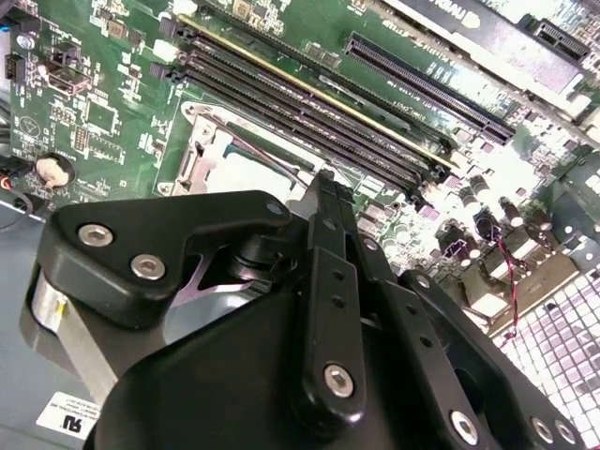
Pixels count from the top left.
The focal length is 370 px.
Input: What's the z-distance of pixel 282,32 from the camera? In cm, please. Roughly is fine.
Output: Somewhere near 17 centimetres.
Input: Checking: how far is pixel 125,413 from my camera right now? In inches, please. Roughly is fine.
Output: Close to 2 inches.
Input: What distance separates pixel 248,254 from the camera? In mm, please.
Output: Roughly 106 millimetres.
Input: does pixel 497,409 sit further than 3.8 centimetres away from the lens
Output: yes
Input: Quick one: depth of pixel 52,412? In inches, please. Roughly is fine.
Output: Its depth is about 7 inches.
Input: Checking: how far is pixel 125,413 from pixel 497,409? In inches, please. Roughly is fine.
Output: Approximately 3 inches.
